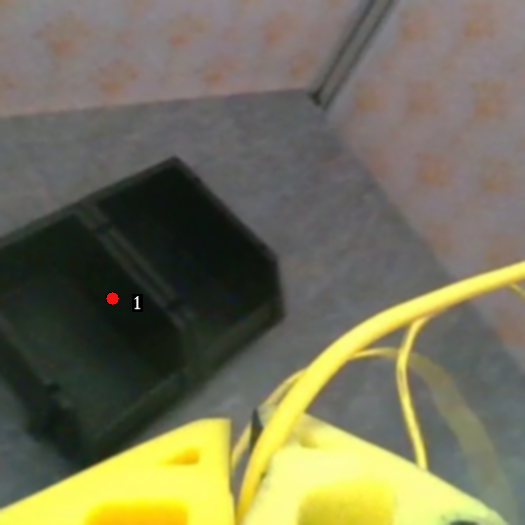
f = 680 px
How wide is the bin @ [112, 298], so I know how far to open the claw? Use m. 0.240 m.
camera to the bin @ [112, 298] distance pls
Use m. 0.572 m.
